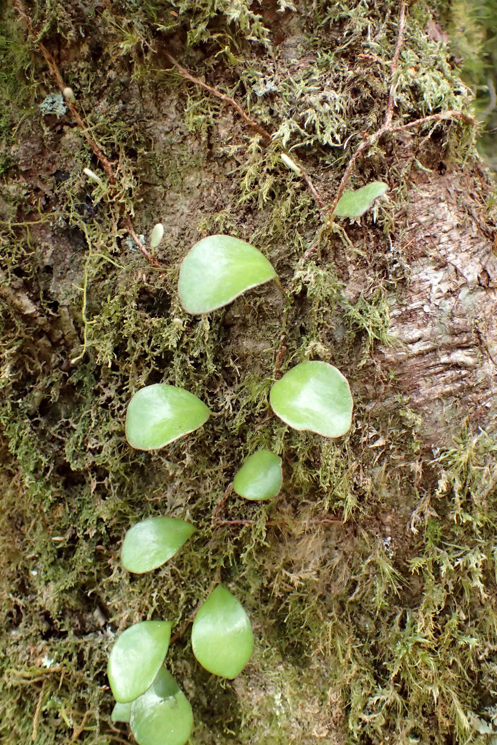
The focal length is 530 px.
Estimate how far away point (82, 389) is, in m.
0.163
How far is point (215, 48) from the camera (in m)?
0.153
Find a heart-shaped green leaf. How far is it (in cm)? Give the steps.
Location: (222, 635)
Edge pixels: (217, 585), (226, 677)
Size in pixels = sqrt((226 - 217)^2 + (677 - 585)^2) = 92 px
True size ≈ 2.3 cm
Depth = focal length * true size / size in pixels = 530 * 2.3 / 92 = 13.2 cm
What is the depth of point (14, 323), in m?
0.158
